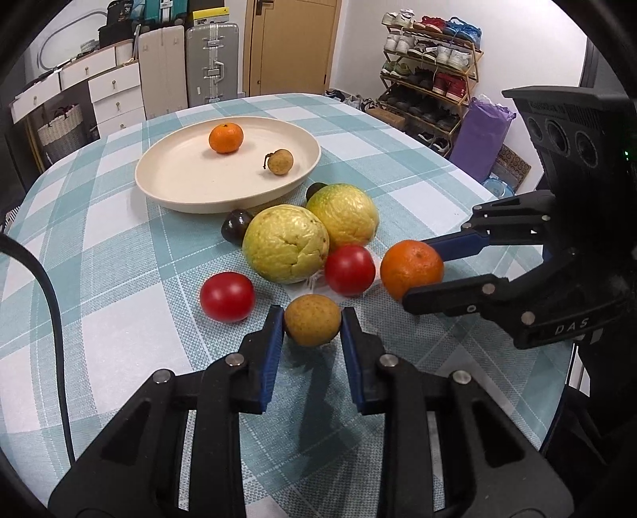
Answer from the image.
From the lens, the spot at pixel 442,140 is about 140cm away.
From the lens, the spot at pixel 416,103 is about 148cm away.
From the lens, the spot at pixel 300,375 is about 12cm away.
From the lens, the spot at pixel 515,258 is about 21cm away.
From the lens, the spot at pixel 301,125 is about 35cm away.
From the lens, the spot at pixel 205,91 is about 127cm away.
